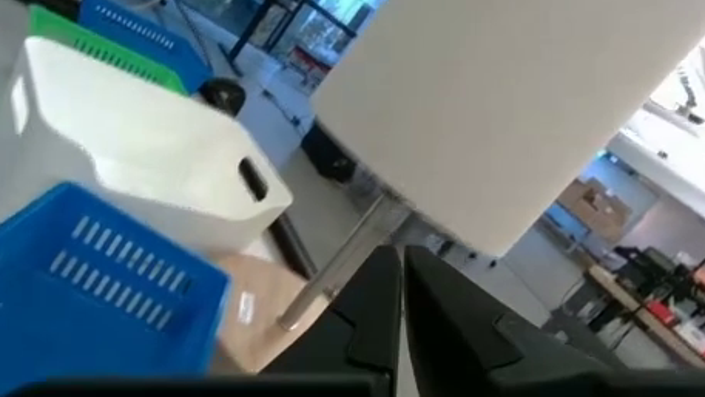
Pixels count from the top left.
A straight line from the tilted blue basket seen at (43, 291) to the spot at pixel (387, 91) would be 8.6 in long.
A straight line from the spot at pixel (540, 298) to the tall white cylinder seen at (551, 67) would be 174.4 in long.
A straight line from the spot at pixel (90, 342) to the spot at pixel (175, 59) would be 20.8 in long.
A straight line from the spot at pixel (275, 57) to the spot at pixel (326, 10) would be 26.5 in long.
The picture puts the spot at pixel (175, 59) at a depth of 28.1 in.
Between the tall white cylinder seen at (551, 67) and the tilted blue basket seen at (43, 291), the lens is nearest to the tall white cylinder.
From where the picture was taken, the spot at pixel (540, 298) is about 169.0 in away.
